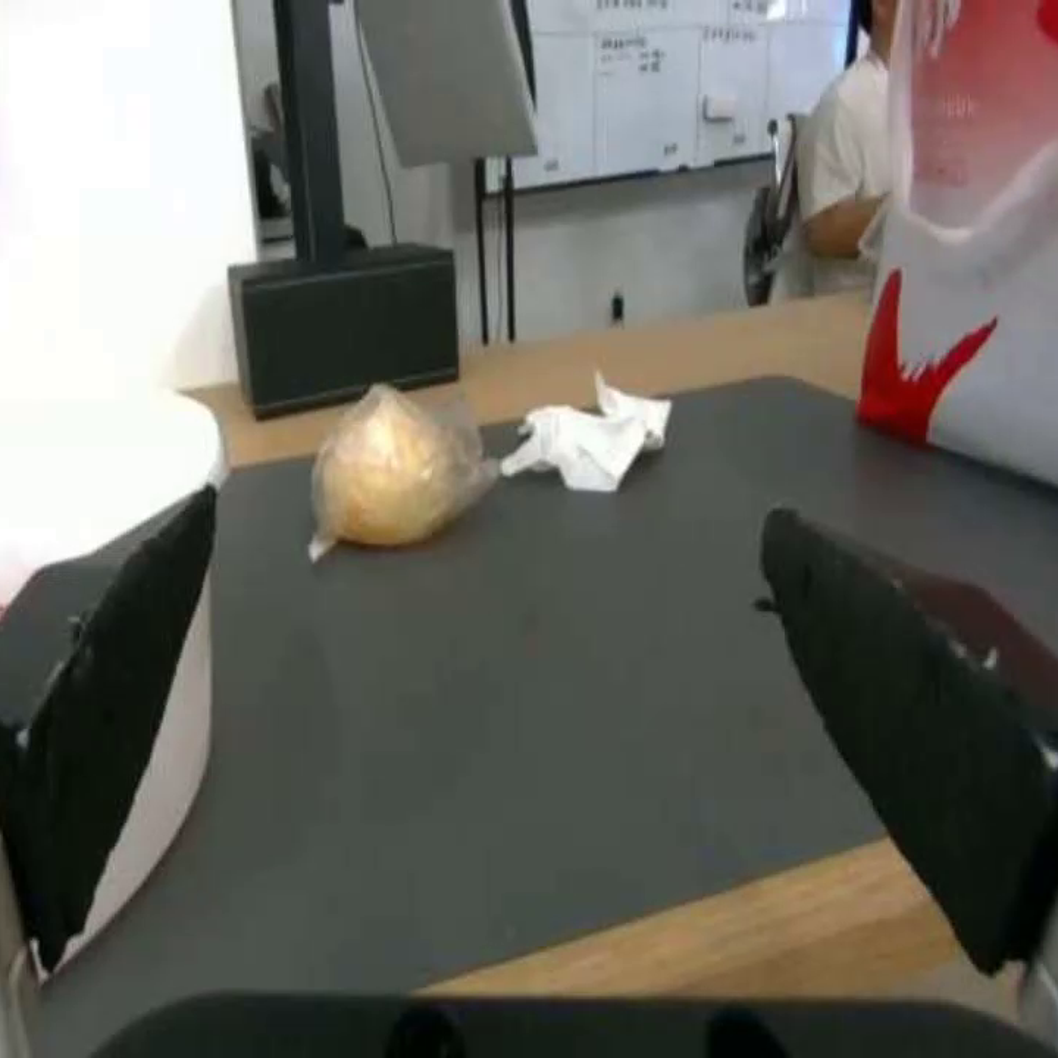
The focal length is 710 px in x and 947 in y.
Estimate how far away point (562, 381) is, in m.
0.660
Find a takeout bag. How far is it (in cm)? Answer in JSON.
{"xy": [1002, 340], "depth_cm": 37.8}
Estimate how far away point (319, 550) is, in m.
0.389
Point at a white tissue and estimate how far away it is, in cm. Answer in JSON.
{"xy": [591, 450], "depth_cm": 45.4}
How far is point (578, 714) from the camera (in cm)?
27.7
